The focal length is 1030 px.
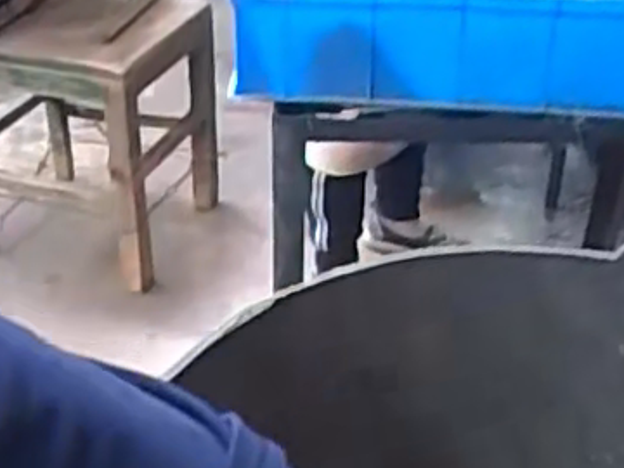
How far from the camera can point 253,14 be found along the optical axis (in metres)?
1.111

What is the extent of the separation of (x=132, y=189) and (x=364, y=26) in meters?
0.966

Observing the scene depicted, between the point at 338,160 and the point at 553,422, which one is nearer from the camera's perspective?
the point at 553,422

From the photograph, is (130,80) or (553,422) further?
(130,80)

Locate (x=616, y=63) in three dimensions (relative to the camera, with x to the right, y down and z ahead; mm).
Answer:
(338, -191, 1160)

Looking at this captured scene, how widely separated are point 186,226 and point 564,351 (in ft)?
6.014

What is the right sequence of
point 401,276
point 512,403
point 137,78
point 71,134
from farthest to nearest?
point 71,134, point 137,78, point 512,403, point 401,276

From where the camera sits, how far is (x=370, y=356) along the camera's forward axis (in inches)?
19.99

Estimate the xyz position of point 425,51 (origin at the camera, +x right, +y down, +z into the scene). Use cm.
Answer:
(12.7, -20.4, 114.8)

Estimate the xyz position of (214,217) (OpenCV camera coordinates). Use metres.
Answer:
(-0.221, -0.037, 2.307)

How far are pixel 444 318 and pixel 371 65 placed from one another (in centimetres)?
71.4

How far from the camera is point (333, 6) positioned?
1094 millimetres

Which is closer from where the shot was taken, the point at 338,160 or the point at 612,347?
the point at 612,347

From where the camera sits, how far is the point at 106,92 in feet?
5.963

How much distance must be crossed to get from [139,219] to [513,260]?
160.2cm

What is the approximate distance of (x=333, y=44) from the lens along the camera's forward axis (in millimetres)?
1152

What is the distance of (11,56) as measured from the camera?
6.182ft

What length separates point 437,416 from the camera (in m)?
0.535

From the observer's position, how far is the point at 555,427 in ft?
1.749

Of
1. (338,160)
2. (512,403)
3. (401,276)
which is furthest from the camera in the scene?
(338,160)

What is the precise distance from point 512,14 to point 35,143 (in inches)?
79.22

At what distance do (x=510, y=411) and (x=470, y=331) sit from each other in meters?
0.054

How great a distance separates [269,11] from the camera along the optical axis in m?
1.108
